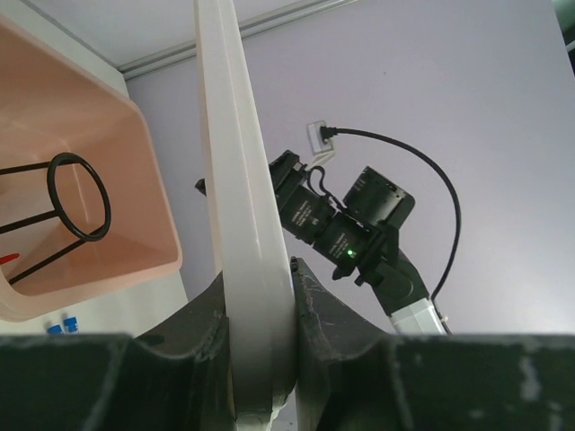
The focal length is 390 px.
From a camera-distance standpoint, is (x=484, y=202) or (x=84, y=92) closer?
(x=84, y=92)

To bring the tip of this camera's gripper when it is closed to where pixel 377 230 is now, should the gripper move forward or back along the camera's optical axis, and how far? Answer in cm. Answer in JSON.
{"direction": "forward", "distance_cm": 29.9}

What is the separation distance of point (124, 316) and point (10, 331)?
0.21m

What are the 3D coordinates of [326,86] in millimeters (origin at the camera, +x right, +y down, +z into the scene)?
(86, -288, 867)

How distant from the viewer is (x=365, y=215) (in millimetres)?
439

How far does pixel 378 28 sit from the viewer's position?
33.74 inches

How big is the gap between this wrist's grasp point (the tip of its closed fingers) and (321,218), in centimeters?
30.8

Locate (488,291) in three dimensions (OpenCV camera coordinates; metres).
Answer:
(0.437, 0.166, 0.856)

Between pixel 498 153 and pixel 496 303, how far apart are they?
12.91 inches

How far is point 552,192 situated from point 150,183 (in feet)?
2.71

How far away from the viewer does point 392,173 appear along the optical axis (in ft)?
2.83

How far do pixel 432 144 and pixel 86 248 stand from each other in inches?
28.10

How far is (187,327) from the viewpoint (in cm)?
7.4

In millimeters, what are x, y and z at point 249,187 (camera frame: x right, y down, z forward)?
(-12, -9, 117)

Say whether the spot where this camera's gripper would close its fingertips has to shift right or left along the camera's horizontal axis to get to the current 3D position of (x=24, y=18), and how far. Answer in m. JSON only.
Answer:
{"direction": "left", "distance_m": 0.373}

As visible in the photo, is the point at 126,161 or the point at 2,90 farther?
the point at 126,161

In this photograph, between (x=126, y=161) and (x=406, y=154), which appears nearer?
(x=126, y=161)

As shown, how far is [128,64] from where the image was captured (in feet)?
2.84

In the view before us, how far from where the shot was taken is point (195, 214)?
2.916 ft

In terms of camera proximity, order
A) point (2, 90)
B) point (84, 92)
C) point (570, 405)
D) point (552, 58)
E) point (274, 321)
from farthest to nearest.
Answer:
point (552, 58)
point (84, 92)
point (2, 90)
point (274, 321)
point (570, 405)

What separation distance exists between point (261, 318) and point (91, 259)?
0.45 metres

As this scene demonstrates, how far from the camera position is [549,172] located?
843 millimetres

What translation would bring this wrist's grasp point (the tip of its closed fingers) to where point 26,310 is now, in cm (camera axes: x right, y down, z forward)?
(-14.2, 3.6, 6.4)

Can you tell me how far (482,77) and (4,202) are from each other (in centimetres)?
89.9

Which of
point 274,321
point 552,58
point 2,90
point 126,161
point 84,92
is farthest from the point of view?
point 552,58

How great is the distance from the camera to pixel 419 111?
0.86 meters

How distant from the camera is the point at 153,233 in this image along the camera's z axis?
469 mm
